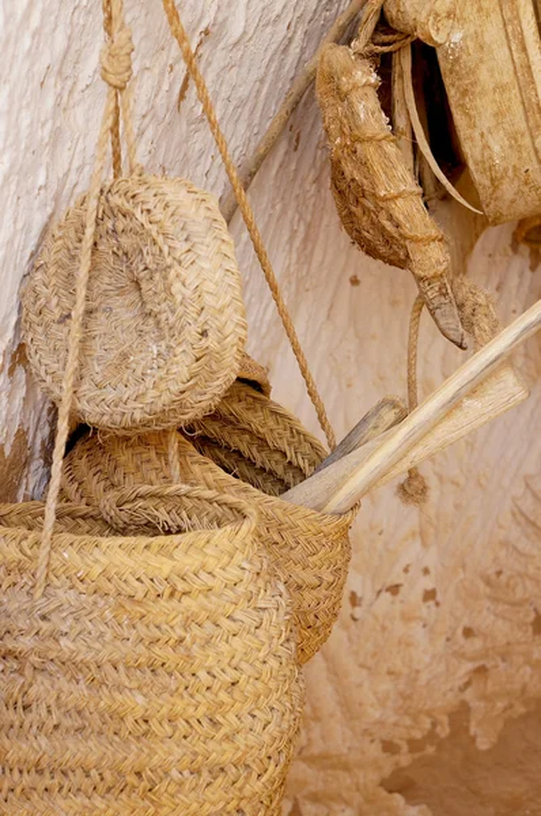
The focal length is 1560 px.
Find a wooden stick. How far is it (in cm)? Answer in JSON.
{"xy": [367, 429], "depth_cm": 146.3}
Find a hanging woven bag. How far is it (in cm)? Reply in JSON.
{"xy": [276, 527], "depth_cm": 136.4}
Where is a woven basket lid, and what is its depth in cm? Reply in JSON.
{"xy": [140, 308], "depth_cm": 130.4}
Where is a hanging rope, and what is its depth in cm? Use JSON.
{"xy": [413, 478], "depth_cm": 170.8}
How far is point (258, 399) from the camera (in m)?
1.537
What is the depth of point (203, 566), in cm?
122.0
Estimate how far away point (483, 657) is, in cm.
232.9
